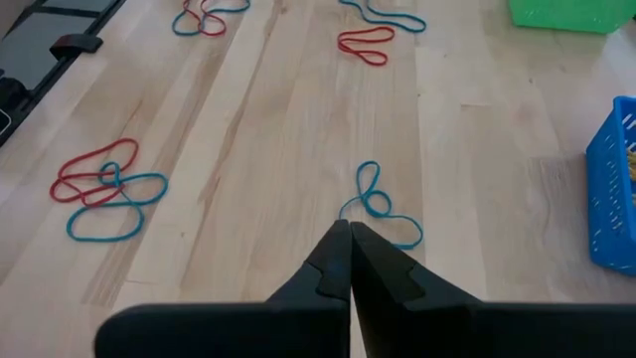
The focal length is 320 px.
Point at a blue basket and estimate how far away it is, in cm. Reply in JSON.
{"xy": [610, 185], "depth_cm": 25.2}
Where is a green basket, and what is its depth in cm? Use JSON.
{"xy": [531, 14], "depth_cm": 41.6}
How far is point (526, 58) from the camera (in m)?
0.397
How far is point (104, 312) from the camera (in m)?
0.236
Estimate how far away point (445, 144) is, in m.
0.323
